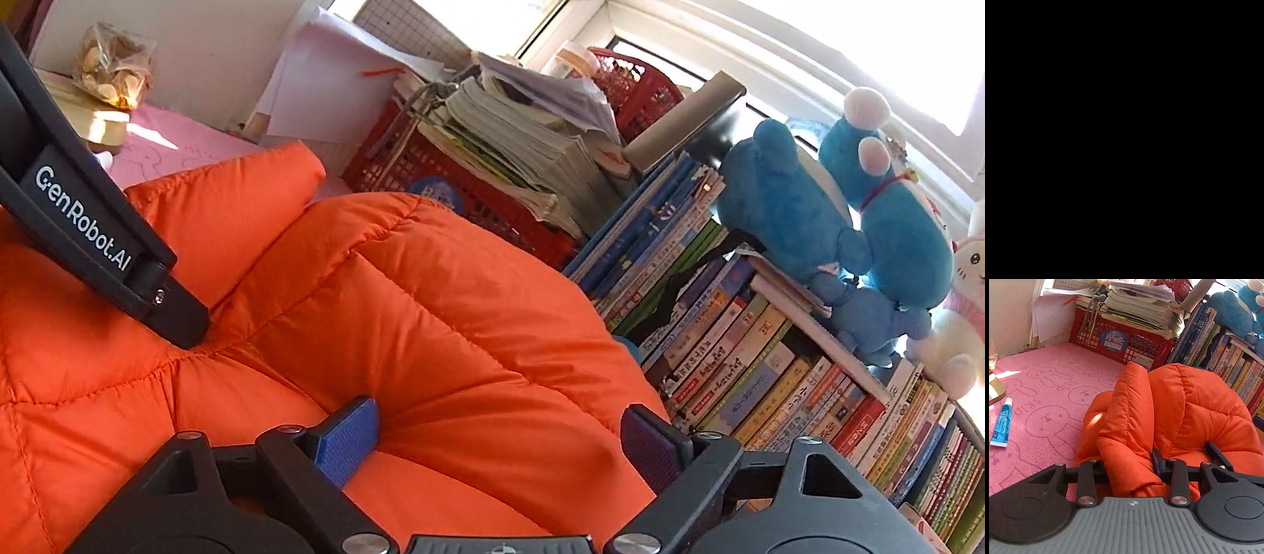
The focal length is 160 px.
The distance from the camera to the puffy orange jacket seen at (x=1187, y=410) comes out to 16.6 cm.
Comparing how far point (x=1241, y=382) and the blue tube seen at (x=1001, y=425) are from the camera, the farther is point (x=1241, y=382).
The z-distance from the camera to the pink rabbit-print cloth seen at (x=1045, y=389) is 26.9 cm.
